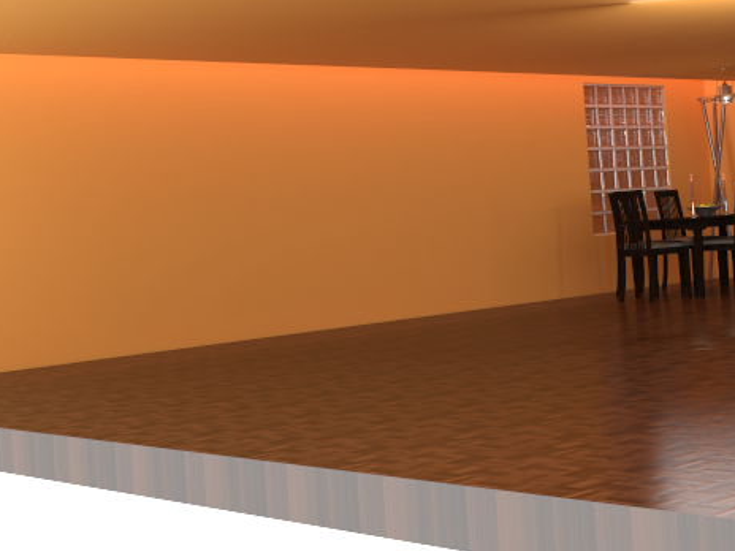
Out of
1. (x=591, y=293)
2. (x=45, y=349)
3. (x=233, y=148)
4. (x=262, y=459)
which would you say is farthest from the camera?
(x=591, y=293)

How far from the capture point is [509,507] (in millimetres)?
3449

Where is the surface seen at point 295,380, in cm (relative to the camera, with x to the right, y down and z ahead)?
(-32, 47, 637)

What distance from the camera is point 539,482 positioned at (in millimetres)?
3530

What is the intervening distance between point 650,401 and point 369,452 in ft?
3.78

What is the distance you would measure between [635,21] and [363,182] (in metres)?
2.62

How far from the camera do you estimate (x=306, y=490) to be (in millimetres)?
4053

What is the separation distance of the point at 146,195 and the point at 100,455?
3.86m

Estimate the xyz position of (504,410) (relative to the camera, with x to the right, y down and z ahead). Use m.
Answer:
(0.47, 0.47, 4.87)

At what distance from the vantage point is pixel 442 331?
8.57 metres

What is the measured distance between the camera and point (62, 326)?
8202 millimetres

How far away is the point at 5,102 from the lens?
7985 mm

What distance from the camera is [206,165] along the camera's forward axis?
29.1 feet

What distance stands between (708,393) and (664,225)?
5369mm

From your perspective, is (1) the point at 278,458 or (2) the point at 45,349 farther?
(2) the point at 45,349

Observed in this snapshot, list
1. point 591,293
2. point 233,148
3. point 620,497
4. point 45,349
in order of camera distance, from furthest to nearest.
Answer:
point 591,293
point 233,148
point 45,349
point 620,497

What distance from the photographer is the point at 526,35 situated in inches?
317

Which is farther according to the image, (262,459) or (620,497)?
(262,459)

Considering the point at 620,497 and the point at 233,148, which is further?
the point at 233,148

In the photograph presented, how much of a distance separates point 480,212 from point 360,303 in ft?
4.45

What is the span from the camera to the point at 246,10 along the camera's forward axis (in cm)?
654

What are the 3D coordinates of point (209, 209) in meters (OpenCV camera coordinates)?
(-0.99, -0.41, 8.87)

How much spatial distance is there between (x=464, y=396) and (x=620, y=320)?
3.30 metres
